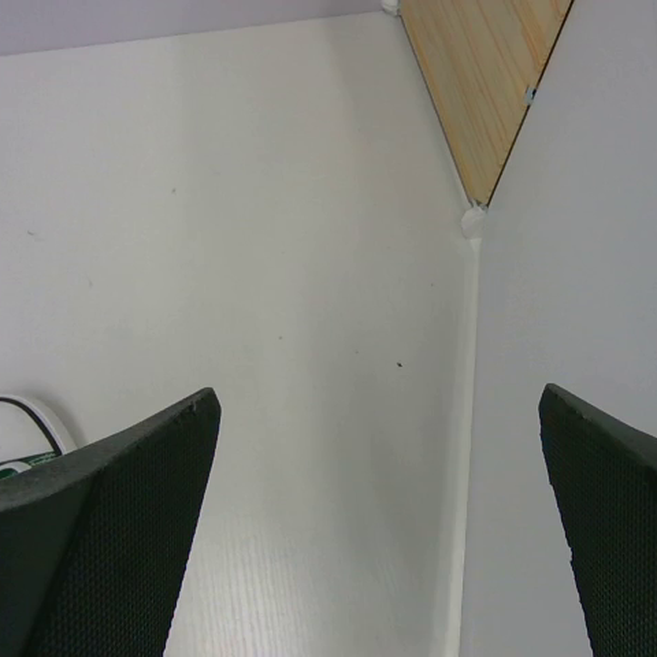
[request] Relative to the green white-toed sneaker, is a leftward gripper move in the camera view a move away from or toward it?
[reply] toward
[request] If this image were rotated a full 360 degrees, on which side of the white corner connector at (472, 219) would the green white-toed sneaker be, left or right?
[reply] left
